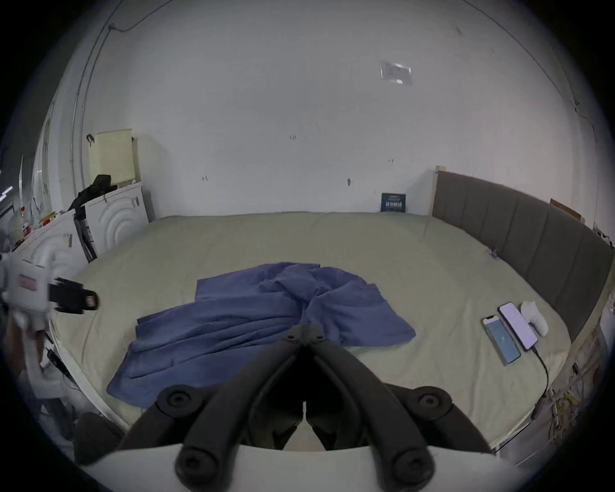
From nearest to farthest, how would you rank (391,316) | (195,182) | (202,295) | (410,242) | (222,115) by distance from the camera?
(391,316) < (202,295) < (410,242) < (222,115) < (195,182)

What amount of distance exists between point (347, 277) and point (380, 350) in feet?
0.637

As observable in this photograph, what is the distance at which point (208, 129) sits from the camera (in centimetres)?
92.2

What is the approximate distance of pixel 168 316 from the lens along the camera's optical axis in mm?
314

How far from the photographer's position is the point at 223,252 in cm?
61.1

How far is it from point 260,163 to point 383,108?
837 millimetres

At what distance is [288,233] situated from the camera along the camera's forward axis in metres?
0.759

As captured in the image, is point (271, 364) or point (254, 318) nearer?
point (271, 364)

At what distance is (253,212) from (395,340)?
3.611 ft

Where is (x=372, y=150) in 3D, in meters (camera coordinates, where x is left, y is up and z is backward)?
(-0.391, 0.583, -0.958)

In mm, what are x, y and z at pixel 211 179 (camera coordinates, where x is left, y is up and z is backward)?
(651, 454, -1072)

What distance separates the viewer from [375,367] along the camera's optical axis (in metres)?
0.245

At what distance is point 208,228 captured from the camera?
854 mm

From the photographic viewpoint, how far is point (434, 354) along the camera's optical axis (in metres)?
0.243

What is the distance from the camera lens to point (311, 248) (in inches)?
24.86

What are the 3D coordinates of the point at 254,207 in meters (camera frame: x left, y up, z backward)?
(0.352, 0.255, -1.148)

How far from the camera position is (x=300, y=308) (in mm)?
362

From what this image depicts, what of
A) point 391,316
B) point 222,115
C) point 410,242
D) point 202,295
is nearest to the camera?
point 391,316

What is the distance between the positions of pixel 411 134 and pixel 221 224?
1263 mm

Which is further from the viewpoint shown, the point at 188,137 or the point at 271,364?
the point at 188,137

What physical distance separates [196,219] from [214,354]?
1.023m

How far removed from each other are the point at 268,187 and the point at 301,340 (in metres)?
1.112

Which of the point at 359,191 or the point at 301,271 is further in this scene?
the point at 359,191
